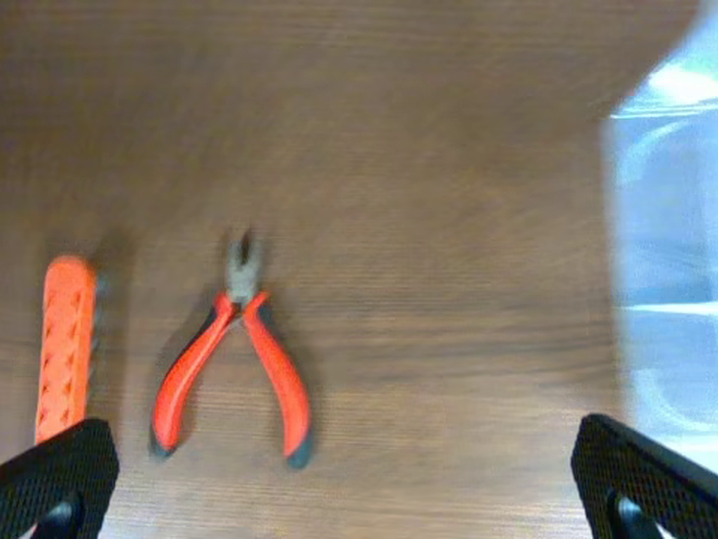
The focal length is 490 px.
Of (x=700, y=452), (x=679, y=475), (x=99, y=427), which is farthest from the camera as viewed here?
(x=700, y=452)

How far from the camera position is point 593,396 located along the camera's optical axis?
0.230 m

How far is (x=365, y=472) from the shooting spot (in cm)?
22.9

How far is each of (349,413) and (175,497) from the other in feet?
0.305

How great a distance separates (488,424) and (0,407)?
0.241 metres

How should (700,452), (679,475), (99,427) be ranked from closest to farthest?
(679,475) < (99,427) < (700,452)

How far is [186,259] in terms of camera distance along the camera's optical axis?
0.241 metres

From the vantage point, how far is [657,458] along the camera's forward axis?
0.074 meters

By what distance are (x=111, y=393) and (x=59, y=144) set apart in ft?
0.432

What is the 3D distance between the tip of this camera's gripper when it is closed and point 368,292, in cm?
14.4

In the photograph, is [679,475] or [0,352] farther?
[0,352]

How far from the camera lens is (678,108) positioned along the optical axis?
0.241m

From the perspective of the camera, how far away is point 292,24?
0.826 feet

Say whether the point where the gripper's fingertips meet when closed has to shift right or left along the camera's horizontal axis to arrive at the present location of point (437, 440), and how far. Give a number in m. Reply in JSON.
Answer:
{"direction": "right", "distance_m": 0.040}

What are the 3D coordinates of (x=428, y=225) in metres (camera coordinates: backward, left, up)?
(-0.239, -0.034, 0.022)

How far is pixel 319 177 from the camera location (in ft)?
0.798

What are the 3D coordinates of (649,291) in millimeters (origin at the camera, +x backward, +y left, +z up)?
(-233, -138, -10)

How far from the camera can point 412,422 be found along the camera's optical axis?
23.1 centimetres

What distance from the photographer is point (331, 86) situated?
0.813 feet

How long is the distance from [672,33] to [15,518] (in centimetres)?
31.3

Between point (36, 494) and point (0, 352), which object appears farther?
point (0, 352)

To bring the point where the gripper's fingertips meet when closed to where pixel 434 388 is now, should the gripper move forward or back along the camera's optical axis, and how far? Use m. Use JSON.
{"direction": "forward", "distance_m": 0.137}

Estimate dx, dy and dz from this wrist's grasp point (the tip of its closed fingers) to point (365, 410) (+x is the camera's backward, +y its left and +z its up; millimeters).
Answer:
(-137, -6, -33)

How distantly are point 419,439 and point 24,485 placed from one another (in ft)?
0.608

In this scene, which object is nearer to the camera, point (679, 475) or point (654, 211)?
point (679, 475)

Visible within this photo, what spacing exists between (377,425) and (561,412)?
8.7cm

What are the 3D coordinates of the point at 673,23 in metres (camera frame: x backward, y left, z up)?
(-0.246, -0.159, 0.124)
